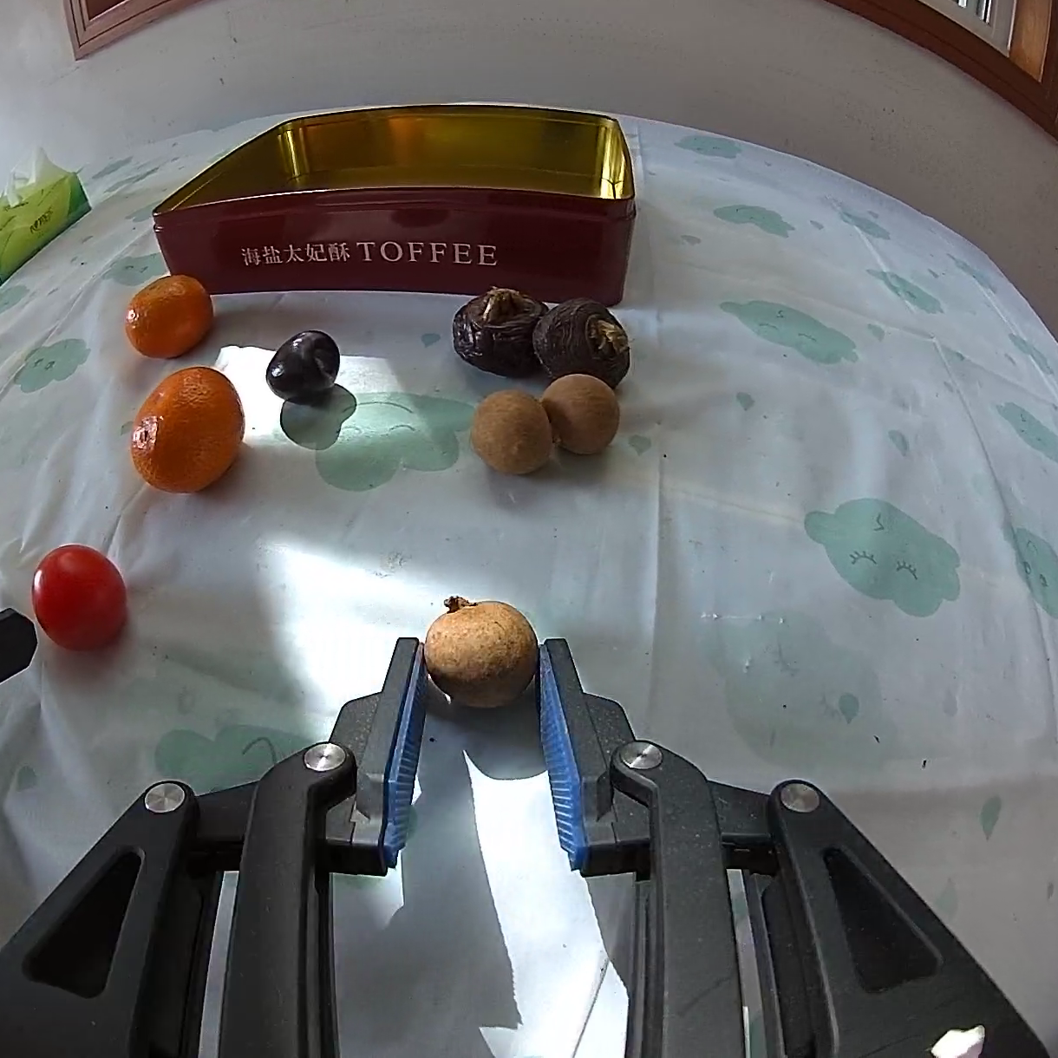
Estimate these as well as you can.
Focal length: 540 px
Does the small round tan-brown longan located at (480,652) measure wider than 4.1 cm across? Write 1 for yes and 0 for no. 0
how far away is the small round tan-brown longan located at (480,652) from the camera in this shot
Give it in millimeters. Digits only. 109
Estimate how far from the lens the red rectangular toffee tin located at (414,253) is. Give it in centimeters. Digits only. 20.7
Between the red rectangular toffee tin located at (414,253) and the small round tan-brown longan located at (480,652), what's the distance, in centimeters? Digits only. 17.4
